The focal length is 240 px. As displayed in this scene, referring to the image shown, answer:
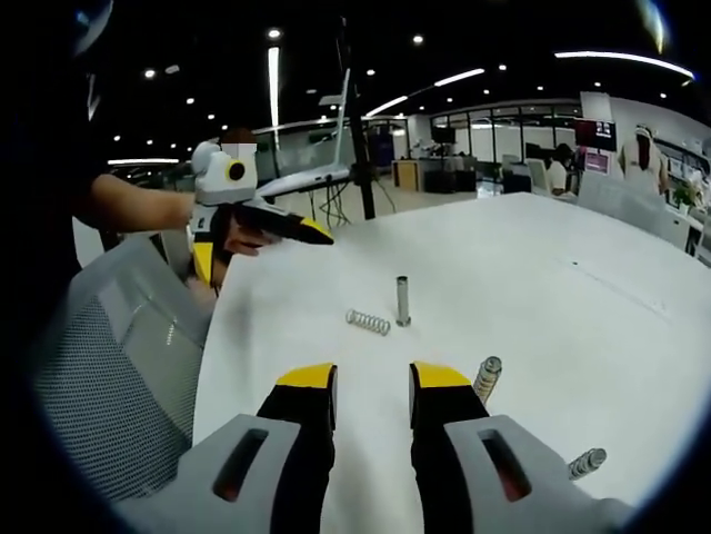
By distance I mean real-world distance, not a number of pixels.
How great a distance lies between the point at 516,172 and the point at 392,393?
17.111 ft

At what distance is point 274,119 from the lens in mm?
4748

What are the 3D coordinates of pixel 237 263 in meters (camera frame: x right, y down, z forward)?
(-0.297, 0.003, 0.493)

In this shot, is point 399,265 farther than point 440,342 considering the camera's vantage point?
Yes

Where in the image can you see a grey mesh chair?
(100, 377)

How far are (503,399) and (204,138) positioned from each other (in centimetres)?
652.1

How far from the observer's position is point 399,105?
5.128 m

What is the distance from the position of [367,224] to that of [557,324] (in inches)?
20.19

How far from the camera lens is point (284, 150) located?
16.465ft

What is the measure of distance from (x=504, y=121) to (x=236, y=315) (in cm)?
654.2

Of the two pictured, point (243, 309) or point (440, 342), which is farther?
point (243, 309)

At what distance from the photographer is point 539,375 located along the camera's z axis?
152 mm

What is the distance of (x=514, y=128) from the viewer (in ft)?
13.953

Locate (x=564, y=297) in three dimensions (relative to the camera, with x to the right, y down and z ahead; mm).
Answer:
(275, 49, 234)

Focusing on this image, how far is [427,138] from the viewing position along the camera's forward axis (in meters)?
5.485

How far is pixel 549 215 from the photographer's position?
0.562 meters

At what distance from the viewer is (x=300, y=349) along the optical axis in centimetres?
23.5

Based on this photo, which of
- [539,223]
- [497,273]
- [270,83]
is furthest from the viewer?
[270,83]
